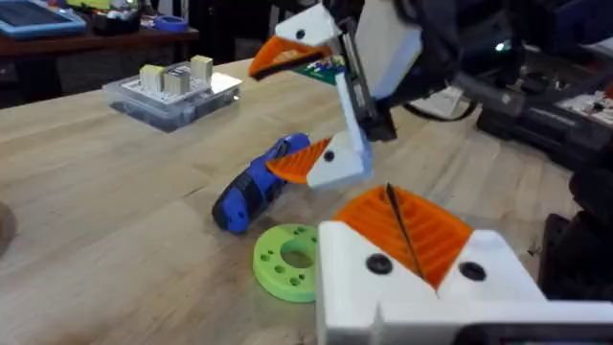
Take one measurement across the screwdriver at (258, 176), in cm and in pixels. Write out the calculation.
Physical size ≈ 5.0 cm
Endpoints: (247, 166), (278, 195)
Apparent size = √((278 − 247)² + (195 − 166)²) = 42 px
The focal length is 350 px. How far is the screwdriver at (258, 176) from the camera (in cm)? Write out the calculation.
Distance from the camera = focal length × physical size / apparent size = 350 × 5.0 / 42 = 41.7 cm
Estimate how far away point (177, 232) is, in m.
0.366
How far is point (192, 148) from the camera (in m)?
0.497
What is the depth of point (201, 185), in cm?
43.4
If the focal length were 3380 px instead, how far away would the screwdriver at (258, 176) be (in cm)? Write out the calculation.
Distance from the camera = focal length × physical size / apparent size = 3380 × 5.0 / 42 = 402.4 cm
